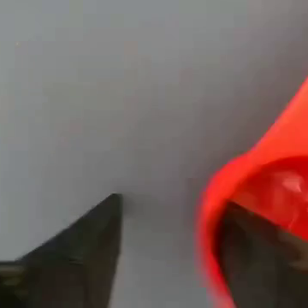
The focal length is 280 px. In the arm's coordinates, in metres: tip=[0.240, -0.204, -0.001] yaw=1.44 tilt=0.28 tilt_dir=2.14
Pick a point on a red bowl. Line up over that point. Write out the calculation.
Red bowl: at (300, 201)
Spot straight below the gripper: (159, 198)
Error right in the image ≈ 0.048 m
Error up in the image ≈ 0.003 m
Image right, in the arm's axes = (cos(yaw), sin(yaw)) = (cos(1.44), sin(1.44)) = (0.130, 0.991)
Image up, in the arm's axes = (-sin(yaw), cos(yaw)) = (-0.991, 0.130)
Move = error right × image right + error up × image up = 0.048 × (0.130, 0.991) + 0.003 × (-0.991, 0.130) = (0.003, 0.048) m
New position = tip + move = (0.240, -0.204) + (0.003, 0.048) = (0.243, -0.156) m
Length of the move = √(0.003² + 0.048²) = 0.048 m
Lined up already (within 0.02 m)? 0.048 ≥ 0.02, so no
